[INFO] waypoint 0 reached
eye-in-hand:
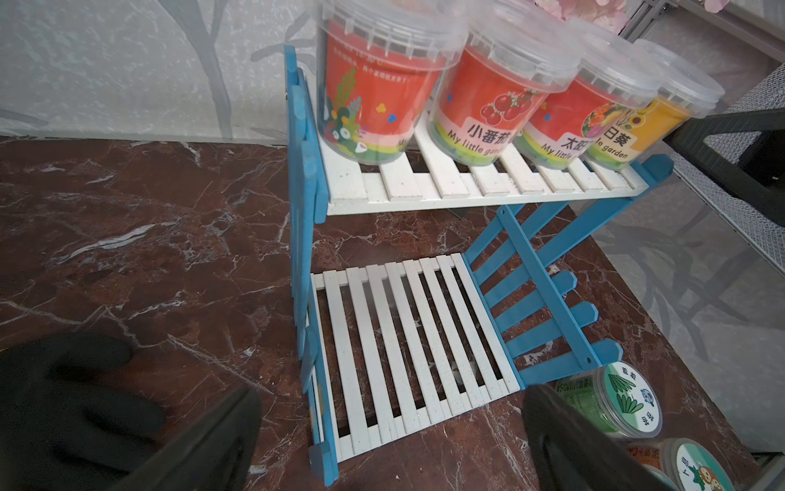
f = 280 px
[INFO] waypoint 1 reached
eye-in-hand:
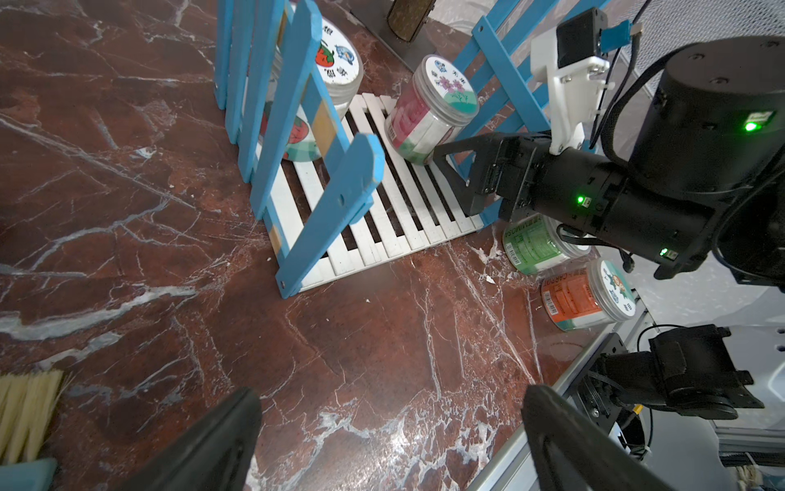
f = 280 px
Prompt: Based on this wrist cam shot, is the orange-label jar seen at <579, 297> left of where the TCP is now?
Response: nope

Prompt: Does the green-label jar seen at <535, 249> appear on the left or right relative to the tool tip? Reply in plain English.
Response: Relative to the gripper, the green-label jar seen at <535, 249> is on the right.

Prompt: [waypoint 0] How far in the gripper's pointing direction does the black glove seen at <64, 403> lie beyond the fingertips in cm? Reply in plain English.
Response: Counting only the direction the gripper points, the black glove seen at <64, 403> is ahead of the jaw tips by 9.9 cm.

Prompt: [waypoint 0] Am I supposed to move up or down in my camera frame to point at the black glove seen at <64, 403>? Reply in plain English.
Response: To line up on the black glove seen at <64, 403>, the camera view shows the gripper should go down.

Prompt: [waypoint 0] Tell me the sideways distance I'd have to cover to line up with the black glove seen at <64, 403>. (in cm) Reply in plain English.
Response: Compared with the fingertips, the black glove seen at <64, 403> sits off to the side by 29.6 cm to the left.

